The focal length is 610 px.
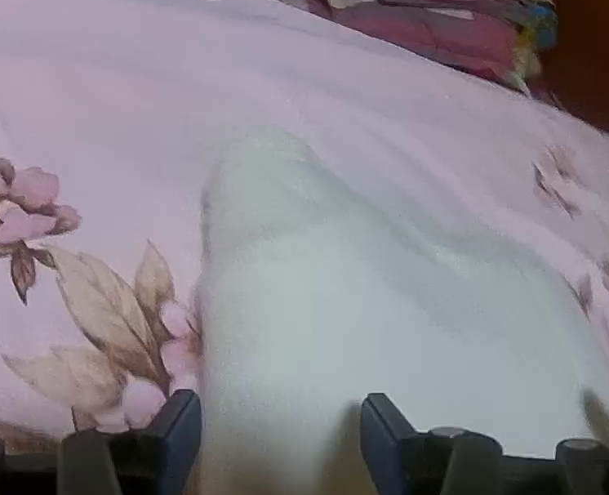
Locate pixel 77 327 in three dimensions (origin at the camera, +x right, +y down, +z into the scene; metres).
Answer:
(-0.078, 0.027, 0.197)

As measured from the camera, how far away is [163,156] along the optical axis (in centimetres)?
27.3

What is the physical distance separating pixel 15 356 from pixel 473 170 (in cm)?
32.2

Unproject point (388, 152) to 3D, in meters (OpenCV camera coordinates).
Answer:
(0.051, -0.058, 0.363)

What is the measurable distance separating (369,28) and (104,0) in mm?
954

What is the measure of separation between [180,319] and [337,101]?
0.674 ft

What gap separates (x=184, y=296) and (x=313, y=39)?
0.823 feet

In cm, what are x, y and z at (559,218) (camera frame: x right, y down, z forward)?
(19.2, -2.2, 43.0)

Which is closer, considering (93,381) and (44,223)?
(93,381)

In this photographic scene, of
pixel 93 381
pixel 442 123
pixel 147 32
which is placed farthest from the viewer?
pixel 442 123

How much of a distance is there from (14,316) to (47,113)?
0.361 ft

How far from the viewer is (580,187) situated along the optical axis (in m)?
0.483

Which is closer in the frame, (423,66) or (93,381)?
(93,381)

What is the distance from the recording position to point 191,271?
0.237 m

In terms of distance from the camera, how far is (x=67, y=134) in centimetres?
25.3

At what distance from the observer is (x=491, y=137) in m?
0.451

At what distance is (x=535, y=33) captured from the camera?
135.6 centimetres

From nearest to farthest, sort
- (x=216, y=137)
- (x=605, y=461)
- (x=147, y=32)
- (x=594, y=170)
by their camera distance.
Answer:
1. (x=605, y=461)
2. (x=216, y=137)
3. (x=147, y=32)
4. (x=594, y=170)

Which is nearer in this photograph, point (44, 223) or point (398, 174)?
point (44, 223)

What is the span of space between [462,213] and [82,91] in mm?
230

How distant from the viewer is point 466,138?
430 mm

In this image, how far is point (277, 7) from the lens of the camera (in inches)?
17.36

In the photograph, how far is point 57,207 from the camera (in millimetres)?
226
